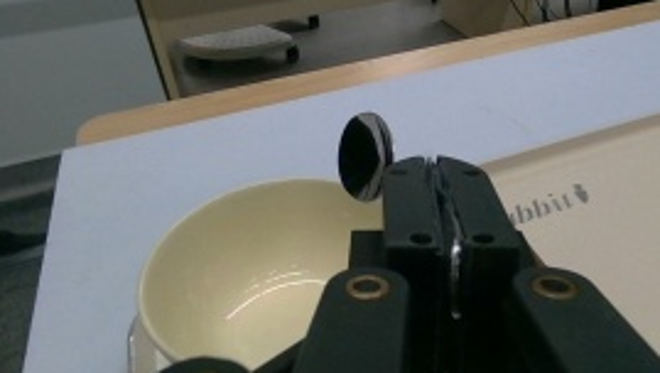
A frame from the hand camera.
| range the point at (x=393, y=261) to the cream bowl at (x=251, y=278) | 21.6 centimetres |
| the point at (x=40, y=116) → the point at (x=79, y=295) length | 127.2 centimetres |
| proximity winner the point at (x=226, y=62) vs the cream bowl at (x=251, y=278) | the cream bowl at (x=251, y=278) |
| estimated depth of the point at (x=40, y=116) | 142.6 centimetres |
| distance from camera to the point at (x=79, y=295) | 32.8 centimetres |
| measured depth of the point at (x=352, y=327) | 6.4 centimetres |
